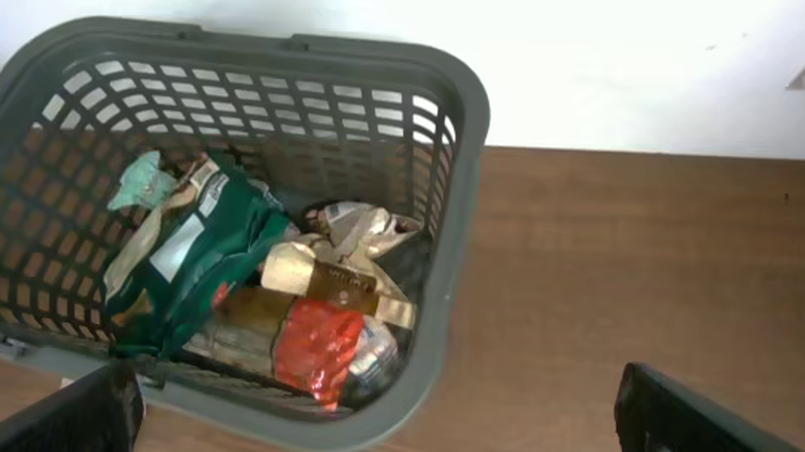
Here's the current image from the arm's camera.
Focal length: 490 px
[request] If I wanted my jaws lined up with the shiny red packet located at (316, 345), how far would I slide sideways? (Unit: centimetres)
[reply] Just about 6.1 centimetres to the left.
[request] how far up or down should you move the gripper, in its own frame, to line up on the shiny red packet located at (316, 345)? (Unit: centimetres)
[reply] It's 23.0 centimetres down.
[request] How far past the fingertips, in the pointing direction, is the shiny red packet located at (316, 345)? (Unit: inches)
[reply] About 11.2 inches, forward only.
